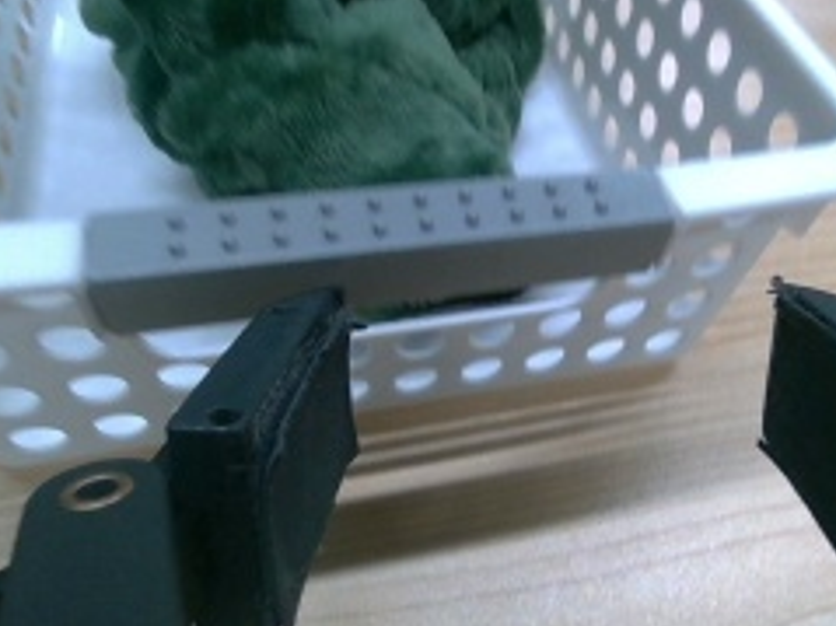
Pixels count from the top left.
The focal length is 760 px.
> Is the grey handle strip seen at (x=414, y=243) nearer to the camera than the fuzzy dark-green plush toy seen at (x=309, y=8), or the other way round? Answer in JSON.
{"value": "grey handle strip"}
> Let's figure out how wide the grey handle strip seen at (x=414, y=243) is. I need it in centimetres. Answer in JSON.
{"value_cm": 1.6}
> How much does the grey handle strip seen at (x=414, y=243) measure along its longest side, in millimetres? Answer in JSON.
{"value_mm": 79}
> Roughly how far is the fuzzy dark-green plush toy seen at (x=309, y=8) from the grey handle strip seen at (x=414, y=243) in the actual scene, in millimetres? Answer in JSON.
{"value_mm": 71}
